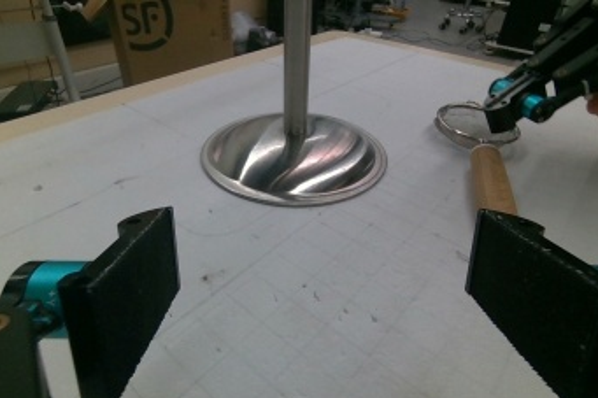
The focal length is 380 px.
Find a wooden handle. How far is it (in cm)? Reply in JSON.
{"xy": [493, 191], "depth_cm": 25.6}
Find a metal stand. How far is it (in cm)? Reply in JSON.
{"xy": [291, 158], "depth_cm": 29.5}
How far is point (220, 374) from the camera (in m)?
0.161
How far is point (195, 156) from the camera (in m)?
0.312
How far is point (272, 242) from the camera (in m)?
0.229
